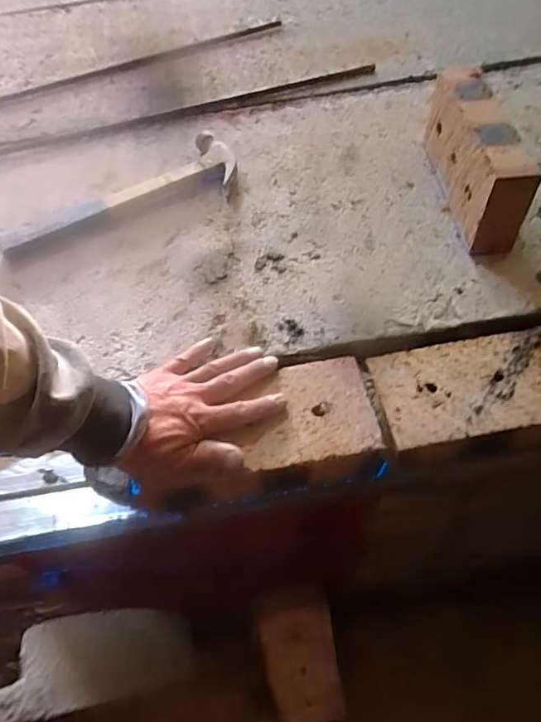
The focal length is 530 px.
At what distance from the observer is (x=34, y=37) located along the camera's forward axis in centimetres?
104.5

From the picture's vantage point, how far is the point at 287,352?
1.858 ft

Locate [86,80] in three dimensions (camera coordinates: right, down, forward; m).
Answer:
(-0.331, -0.504, 0.920)

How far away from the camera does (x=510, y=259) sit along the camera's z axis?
0.630 m

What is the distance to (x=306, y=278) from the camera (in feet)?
2.059

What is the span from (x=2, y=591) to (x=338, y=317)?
0.528 metres

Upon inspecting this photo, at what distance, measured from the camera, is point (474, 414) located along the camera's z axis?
51.4 centimetres

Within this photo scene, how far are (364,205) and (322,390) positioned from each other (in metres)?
0.295

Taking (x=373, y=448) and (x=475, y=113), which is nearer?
(x=373, y=448)

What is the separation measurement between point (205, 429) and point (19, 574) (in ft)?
1.020

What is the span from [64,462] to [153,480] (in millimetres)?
134

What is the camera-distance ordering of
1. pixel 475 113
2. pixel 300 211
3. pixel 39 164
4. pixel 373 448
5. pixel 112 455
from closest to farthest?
pixel 112 455
pixel 373 448
pixel 475 113
pixel 300 211
pixel 39 164

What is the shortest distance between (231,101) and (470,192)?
0.454 meters

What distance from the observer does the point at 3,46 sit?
1041mm

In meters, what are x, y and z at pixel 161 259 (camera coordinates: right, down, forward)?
(-0.137, -0.128, 0.651)

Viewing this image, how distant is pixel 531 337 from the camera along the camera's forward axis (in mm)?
562

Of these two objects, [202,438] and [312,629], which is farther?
[312,629]

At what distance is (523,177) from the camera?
1.794 feet

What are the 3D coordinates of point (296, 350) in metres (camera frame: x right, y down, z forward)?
(0.027, -0.012, 0.566)

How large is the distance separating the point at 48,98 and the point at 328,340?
702 millimetres

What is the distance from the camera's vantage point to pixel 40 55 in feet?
3.249

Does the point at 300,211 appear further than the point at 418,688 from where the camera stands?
No

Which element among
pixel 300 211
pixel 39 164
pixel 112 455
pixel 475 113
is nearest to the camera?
pixel 112 455
